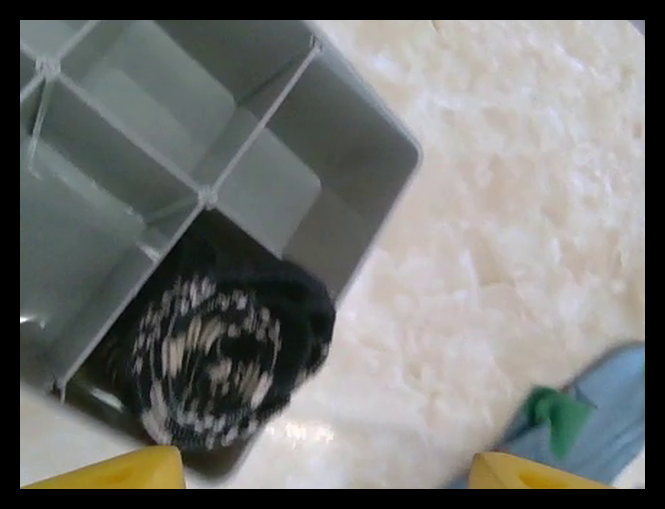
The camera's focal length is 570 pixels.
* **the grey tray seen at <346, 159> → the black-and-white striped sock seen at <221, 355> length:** 5.0 inches
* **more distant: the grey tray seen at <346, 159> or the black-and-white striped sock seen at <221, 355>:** the grey tray
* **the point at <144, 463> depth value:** 3.2 inches
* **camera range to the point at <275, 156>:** 11.4 inches
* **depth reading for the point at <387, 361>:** 12.7 inches
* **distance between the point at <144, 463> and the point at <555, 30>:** 17.1 inches
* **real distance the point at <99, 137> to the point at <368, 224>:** 4.2 inches
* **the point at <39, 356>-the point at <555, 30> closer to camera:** the point at <39, 356>
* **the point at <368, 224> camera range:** 9.2 inches
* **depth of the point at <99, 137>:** 7.7 inches
